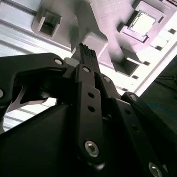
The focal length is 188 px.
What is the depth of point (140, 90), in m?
0.437
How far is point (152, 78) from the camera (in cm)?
41.9
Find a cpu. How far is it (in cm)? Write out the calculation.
Pixel: (143, 23)
Edges: (137, 33), (147, 15)
Size in the image = sqrt((147 - 137)**2 + (33 - 15)**2) = 21 px
Real size ~ 3.4 cm
Distance from the camera = focal length * real size / size in the image = 188 * 3.4 / 21 = 30.4 cm
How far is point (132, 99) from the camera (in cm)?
12.2
